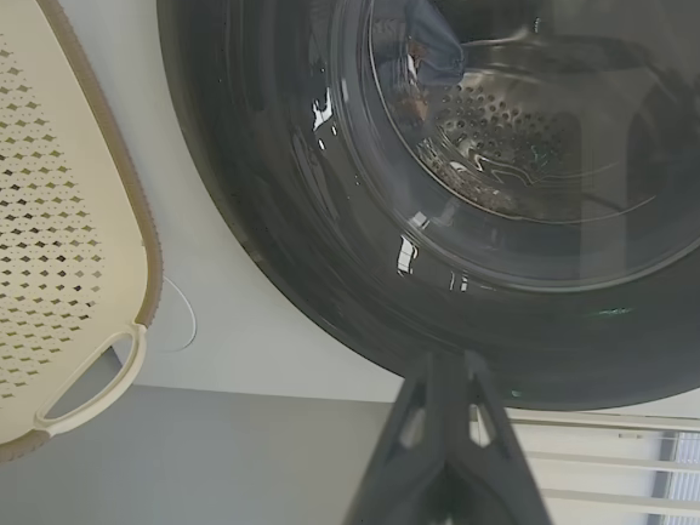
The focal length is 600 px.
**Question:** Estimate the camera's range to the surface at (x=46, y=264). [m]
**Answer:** about 0.521 metres

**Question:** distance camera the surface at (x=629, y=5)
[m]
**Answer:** about 0.344 metres

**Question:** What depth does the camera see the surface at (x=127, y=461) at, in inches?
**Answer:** about 26.6 inches

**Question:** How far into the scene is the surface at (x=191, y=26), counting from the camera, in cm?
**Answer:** about 37.0 centimetres

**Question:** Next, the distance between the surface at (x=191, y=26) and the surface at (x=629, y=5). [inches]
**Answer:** about 10.5 inches

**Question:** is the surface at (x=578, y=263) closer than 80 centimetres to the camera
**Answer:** yep

